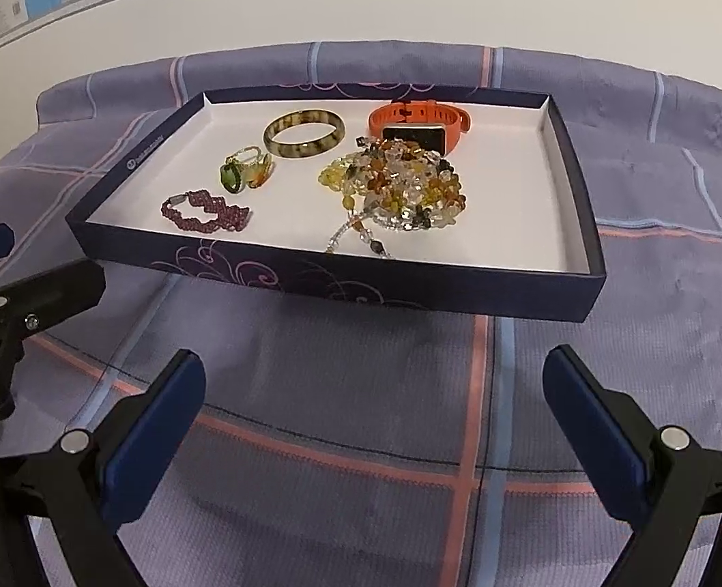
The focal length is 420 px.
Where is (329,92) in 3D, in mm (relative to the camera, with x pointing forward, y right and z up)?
(308, -26, 160)

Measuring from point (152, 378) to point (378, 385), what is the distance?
0.103 metres

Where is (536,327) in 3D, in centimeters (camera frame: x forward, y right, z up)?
(17.7, 7.8, -1.7)

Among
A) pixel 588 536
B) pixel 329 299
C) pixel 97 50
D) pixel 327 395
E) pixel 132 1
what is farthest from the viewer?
pixel 97 50

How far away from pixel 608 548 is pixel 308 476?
11.2 centimetres

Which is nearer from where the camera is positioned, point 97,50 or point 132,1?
point 132,1

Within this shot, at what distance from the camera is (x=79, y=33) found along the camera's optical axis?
0.399 m

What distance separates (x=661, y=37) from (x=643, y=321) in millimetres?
301

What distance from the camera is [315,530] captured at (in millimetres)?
130

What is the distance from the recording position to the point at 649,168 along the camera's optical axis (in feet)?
0.803

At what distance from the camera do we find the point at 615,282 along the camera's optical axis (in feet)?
0.616

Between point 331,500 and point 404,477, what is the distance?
1.06 inches

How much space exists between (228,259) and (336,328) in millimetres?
62

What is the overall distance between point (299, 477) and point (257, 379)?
4.8 cm

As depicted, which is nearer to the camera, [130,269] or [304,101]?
[130,269]

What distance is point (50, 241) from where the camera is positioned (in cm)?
25.3

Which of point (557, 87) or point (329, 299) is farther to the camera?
point (557, 87)

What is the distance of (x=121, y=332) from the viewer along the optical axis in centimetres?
19.5

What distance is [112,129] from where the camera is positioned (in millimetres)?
368

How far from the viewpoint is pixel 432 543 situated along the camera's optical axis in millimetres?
123

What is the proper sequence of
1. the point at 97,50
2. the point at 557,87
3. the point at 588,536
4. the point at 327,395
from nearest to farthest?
the point at 588,536 → the point at 327,395 → the point at 557,87 → the point at 97,50

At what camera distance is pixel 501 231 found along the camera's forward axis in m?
0.219

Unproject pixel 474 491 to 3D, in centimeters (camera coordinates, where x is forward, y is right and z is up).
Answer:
(13.4, 3.9, -7.2)
